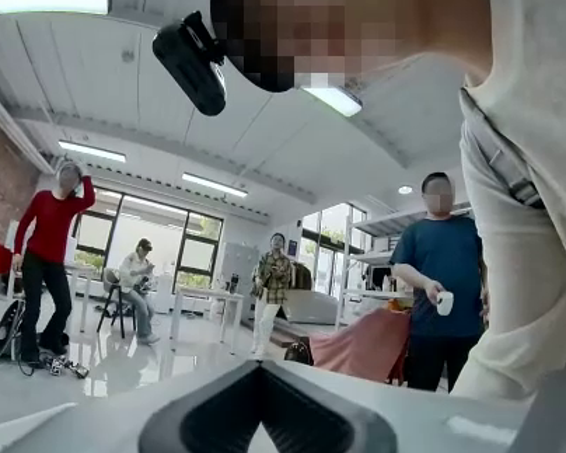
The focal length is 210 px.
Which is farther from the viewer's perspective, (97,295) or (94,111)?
(97,295)

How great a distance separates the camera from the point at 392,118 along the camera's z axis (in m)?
2.235

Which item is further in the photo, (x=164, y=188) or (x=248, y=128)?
(x=164, y=188)

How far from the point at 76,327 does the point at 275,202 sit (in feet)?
14.487

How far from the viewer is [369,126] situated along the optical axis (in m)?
2.417

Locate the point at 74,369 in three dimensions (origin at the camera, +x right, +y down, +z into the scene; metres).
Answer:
(-1.444, 0.969, 0.850)

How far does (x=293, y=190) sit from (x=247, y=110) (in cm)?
198.2

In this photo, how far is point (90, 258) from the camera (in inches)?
143.90

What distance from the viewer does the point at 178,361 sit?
1.738 meters

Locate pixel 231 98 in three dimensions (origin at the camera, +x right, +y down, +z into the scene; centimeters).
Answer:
(-54.9, -148.3, 224.4)

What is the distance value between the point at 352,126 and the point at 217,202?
3808 millimetres

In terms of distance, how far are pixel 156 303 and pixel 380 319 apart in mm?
4292

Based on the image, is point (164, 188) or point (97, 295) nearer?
point (97, 295)

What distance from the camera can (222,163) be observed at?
3432 mm

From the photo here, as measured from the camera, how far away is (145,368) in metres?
1.376

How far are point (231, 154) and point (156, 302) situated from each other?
3321 mm

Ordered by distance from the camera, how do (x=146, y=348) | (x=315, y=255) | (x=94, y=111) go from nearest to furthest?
(x=146, y=348) → (x=94, y=111) → (x=315, y=255)

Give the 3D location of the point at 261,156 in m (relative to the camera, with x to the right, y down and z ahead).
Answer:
(-0.327, -1.116, 3.305)

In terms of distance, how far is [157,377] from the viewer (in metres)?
1.289

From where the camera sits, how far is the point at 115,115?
7.763ft

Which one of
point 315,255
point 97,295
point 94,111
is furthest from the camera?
point 315,255

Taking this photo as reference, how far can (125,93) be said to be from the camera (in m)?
2.029

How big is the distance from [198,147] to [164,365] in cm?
308.9
